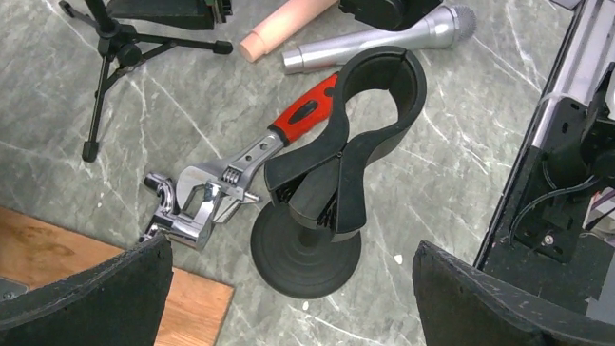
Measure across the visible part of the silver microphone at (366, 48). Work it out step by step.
True size ≈ 23.2 cm
Edges: (285, 71), (475, 18)
Apparent size = √((475 − 285)² + (71 − 18)²) = 197 px
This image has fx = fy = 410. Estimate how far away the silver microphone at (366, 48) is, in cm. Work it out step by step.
Distance from the camera = focal length × true size ÷ apparent size = 410 × 23.2 ÷ 197 = 48.3 cm
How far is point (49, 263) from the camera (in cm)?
37.2
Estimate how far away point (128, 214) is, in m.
0.407
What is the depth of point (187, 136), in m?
0.438
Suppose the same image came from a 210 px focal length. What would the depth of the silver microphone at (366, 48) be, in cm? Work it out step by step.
Distance from the camera = focal length × true size ÷ apparent size = 210 × 23.2 ÷ 197 = 24.7 cm
